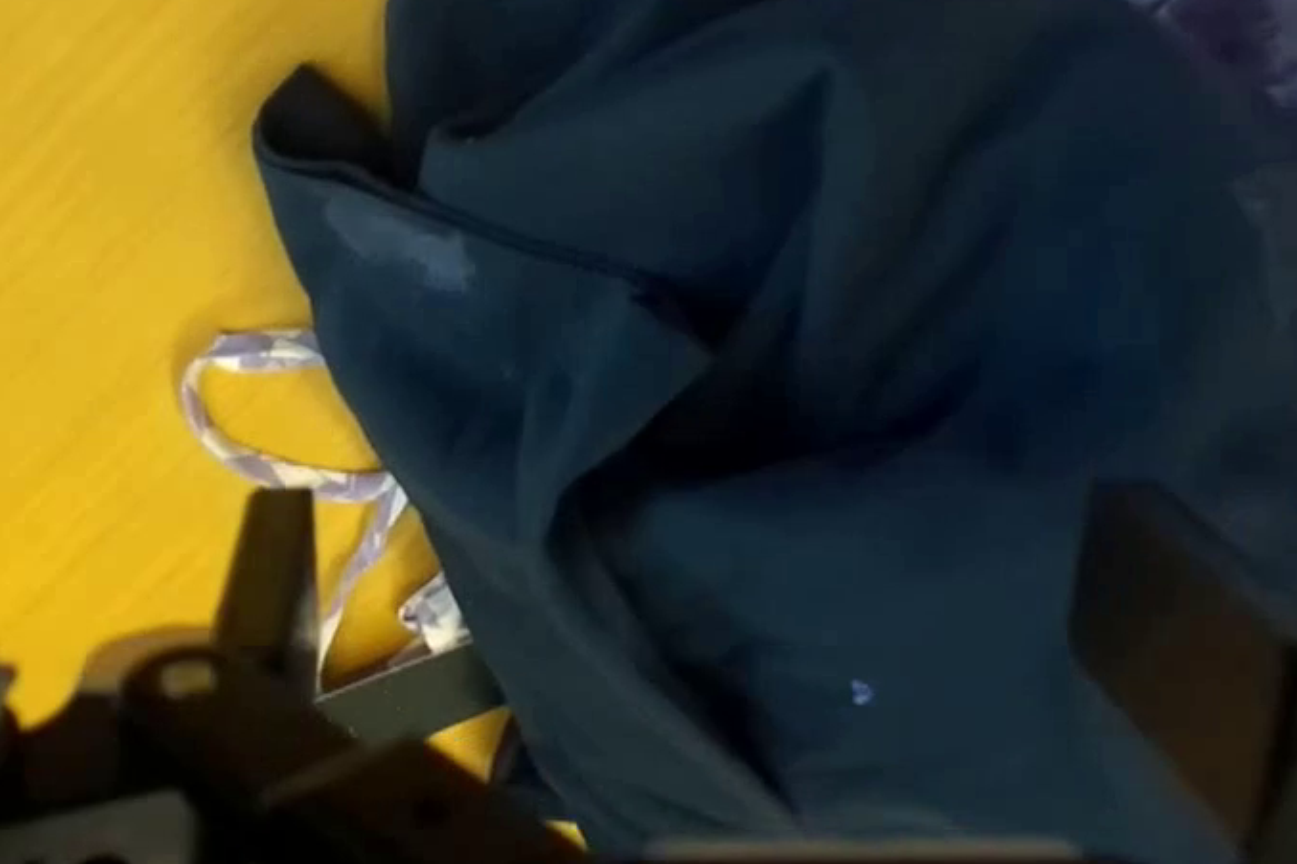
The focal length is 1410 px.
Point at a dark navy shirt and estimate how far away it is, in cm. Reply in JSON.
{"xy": [876, 349], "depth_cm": 25.2}
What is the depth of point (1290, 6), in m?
0.252
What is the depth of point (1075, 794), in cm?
25.4
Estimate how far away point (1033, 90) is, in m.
0.235
